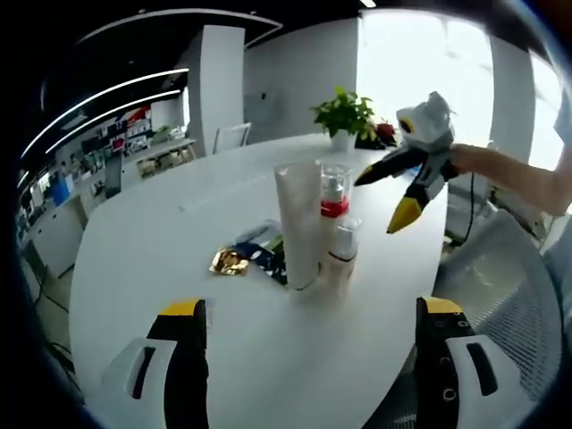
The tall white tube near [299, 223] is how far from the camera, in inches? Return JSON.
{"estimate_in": 6.8}
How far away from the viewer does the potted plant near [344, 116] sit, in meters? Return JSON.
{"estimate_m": 0.871}
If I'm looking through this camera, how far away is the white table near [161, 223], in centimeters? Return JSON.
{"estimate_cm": 39.2}
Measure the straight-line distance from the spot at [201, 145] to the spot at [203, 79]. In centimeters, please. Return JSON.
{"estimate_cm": 95.2}
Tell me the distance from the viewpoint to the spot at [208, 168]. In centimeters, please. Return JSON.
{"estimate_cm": 75.3}
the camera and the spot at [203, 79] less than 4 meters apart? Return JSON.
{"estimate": true}
